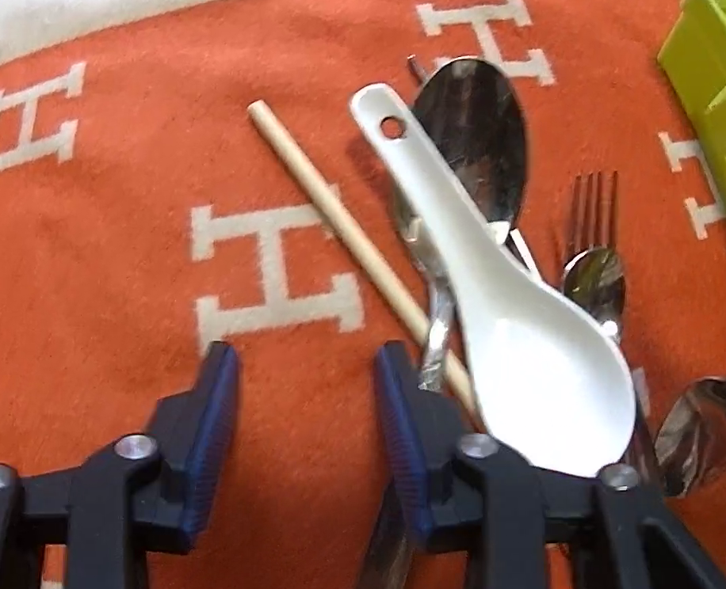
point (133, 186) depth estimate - 0.137 metres
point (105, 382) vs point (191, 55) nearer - Point (105, 382)
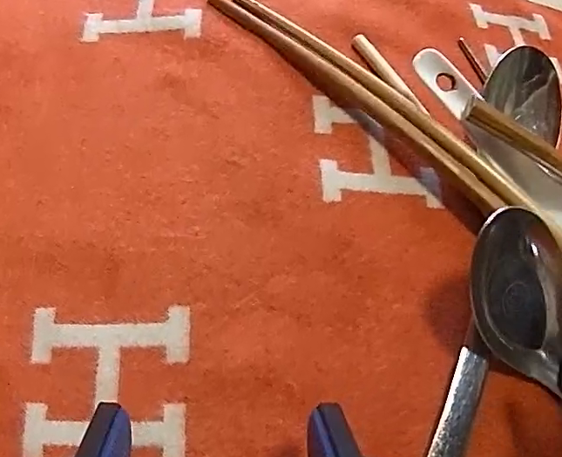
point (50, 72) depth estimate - 0.179 metres
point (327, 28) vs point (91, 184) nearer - Point (91, 184)
